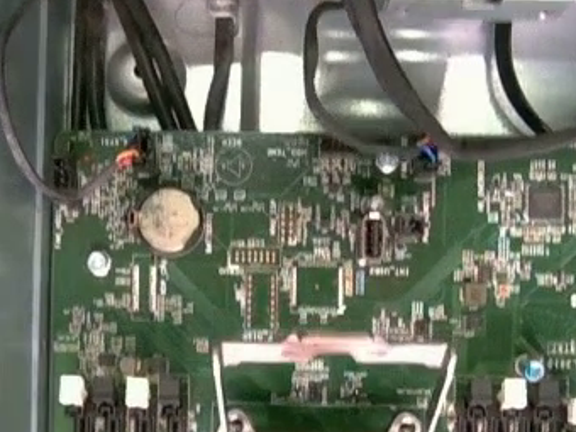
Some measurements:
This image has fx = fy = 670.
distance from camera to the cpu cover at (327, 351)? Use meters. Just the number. 0.216
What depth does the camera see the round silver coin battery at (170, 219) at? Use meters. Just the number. 0.216
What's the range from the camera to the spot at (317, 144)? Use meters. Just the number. 0.225
